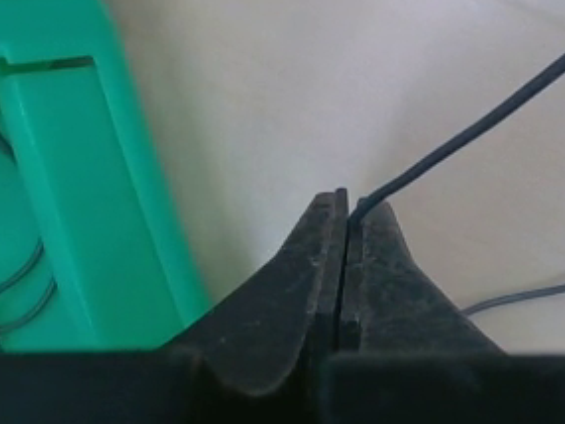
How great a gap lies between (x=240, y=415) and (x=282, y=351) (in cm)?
3.5

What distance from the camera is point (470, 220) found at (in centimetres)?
18.8

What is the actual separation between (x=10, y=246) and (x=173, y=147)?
4.7cm

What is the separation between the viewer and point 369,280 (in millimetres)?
101

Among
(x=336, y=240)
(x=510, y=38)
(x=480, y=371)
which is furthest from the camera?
(x=510, y=38)

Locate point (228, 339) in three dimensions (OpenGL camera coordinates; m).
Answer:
(-0.005, -0.013, -0.084)

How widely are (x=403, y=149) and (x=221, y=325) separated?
4.39 inches

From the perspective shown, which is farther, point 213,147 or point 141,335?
point 213,147

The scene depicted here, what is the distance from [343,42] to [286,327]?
119 mm

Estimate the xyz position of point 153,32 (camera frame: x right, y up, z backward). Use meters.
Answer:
(-0.033, 0.046, -0.200)

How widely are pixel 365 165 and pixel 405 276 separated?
0.305 feet

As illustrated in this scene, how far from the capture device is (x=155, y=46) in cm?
20.0

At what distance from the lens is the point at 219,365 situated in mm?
75

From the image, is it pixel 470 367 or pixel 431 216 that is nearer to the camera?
pixel 470 367

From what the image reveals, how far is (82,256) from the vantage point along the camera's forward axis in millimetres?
156

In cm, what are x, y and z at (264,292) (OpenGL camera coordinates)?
(-0.2, -1.0, -9.9)

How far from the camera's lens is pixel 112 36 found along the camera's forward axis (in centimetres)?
16.9

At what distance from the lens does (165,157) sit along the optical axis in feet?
0.66

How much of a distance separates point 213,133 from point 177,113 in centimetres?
1.1

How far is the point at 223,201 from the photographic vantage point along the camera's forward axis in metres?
0.20

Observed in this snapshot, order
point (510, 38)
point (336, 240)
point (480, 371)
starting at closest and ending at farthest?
point (480, 371) → point (336, 240) → point (510, 38)

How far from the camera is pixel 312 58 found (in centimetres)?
19.3
